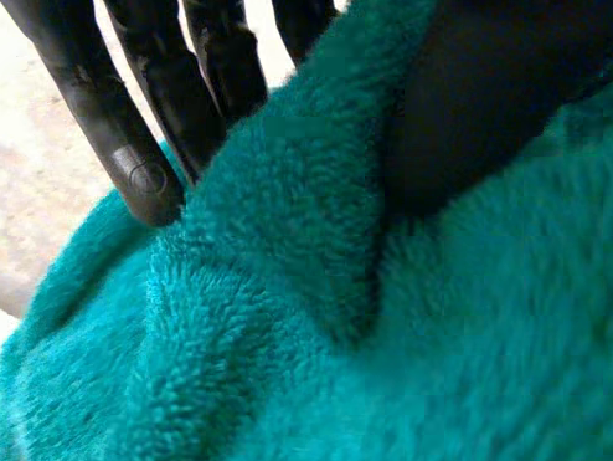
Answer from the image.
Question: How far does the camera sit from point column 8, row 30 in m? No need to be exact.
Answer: 0.39 m

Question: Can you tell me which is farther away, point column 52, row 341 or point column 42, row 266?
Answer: point column 42, row 266

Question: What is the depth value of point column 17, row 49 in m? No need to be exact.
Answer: 0.39 m

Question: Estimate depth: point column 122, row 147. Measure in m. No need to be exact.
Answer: 0.12 m

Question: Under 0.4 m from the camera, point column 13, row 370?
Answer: yes

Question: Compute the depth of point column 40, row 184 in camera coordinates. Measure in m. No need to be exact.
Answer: 0.41 m

